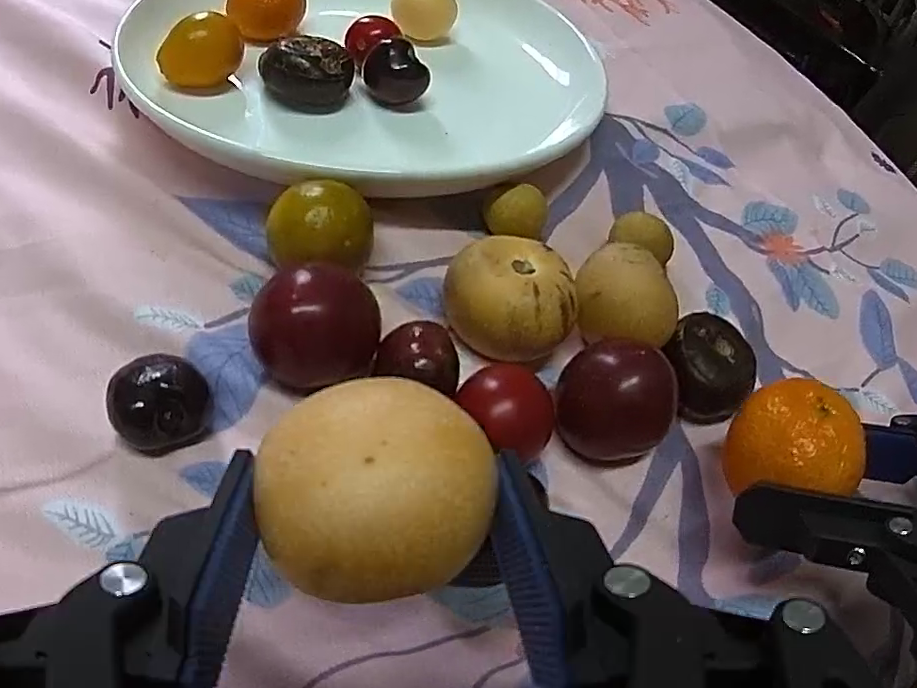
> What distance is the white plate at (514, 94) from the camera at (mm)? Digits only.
315
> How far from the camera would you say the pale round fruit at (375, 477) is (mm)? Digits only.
98
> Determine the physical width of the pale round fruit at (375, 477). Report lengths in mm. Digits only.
43
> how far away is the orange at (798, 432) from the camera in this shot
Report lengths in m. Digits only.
0.14
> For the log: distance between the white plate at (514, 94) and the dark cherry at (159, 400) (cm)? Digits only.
25
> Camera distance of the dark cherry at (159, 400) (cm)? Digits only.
17
